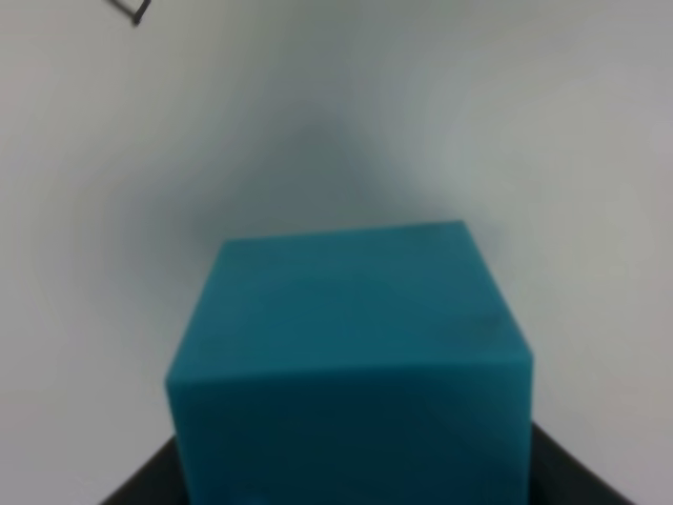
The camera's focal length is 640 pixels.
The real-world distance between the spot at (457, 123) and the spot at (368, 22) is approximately 4.5 cm.
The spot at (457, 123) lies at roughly 21.8 cm from the camera.
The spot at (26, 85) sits 22.5 cm from the camera.
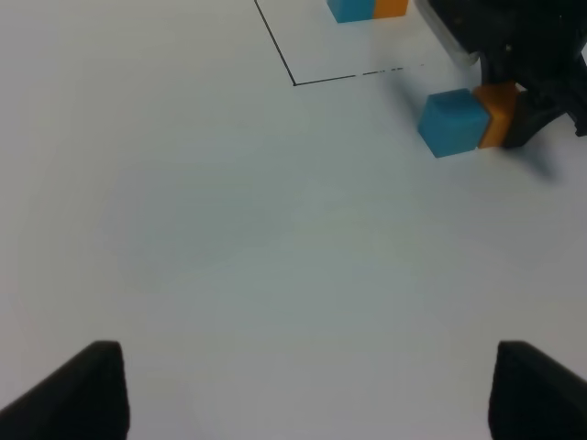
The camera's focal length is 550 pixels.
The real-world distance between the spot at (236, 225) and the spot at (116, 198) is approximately 9.0 cm.
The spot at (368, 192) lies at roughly 43.3 cm from the camera.
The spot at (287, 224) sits 40.7 cm from the camera.
